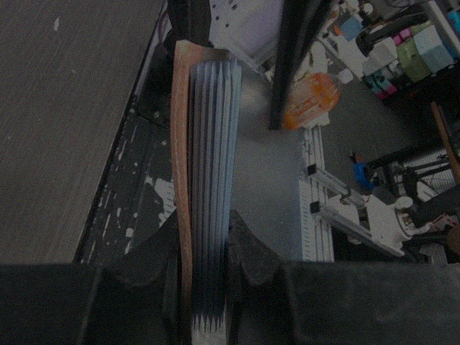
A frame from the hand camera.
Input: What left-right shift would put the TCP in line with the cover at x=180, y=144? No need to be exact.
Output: Left: 6 mm
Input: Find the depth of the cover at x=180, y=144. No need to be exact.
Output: Roughly 94 mm
